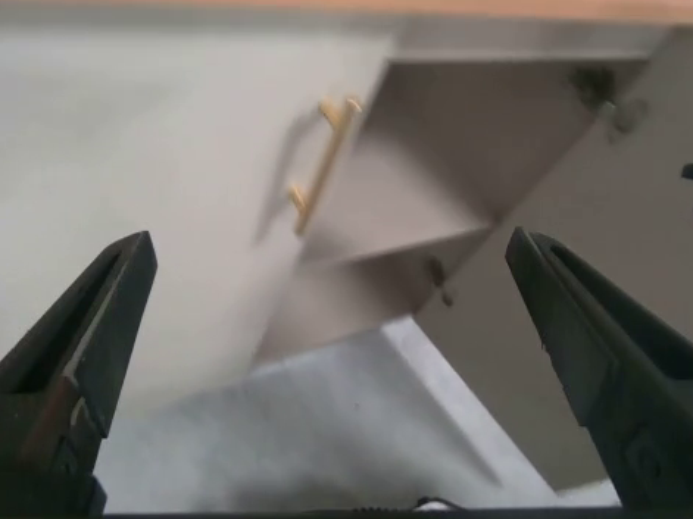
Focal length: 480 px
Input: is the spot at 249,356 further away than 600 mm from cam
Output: yes
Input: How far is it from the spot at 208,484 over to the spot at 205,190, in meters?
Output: My estimate is 0.645 m.
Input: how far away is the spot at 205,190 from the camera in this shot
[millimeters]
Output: 348 mm, roughly.
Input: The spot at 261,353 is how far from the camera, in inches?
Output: I'd estimate 33.2 in.
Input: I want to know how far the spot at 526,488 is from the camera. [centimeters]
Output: Maybe 101.6 cm.
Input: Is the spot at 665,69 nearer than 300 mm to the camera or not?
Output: no
